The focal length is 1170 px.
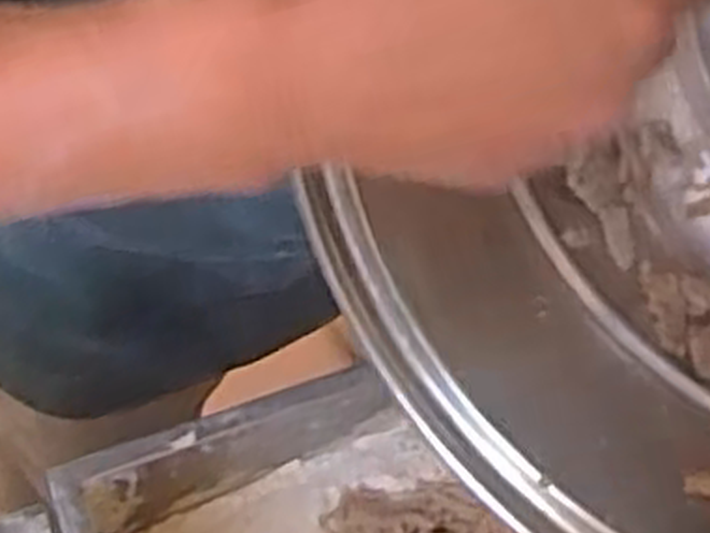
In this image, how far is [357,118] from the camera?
284mm

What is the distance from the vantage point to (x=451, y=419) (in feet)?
1.342

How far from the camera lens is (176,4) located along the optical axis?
0.268 metres

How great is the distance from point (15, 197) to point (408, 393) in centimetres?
17.7

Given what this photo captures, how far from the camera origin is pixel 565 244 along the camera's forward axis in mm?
452

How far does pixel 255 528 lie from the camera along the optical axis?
1.809ft

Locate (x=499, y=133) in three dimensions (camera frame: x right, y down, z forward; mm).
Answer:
(35, -33, 292)

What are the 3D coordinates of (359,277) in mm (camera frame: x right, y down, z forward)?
(1, 4, 407)

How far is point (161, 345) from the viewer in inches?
24.38

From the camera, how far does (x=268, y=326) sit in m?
0.650

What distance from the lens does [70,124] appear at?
0.269 m

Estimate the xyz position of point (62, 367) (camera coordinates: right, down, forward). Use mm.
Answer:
(-159, 54, 623)

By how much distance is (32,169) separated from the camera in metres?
0.273
